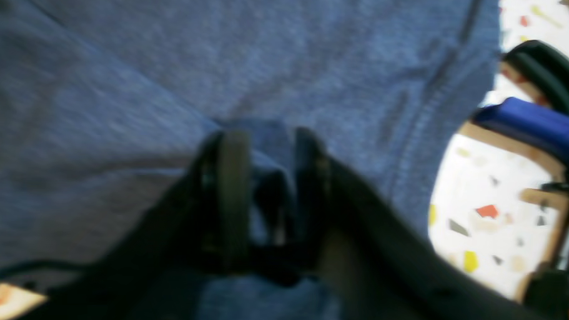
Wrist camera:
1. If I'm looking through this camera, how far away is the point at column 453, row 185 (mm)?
Approximately 216 mm.
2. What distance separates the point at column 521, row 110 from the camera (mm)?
It's about 215 mm away.
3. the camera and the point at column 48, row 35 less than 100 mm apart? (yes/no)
no
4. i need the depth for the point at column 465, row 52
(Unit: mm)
It's about 230 mm away.
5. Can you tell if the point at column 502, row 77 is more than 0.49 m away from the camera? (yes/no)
no
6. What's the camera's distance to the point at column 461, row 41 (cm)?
It's roughly 23.1 cm from the lens.
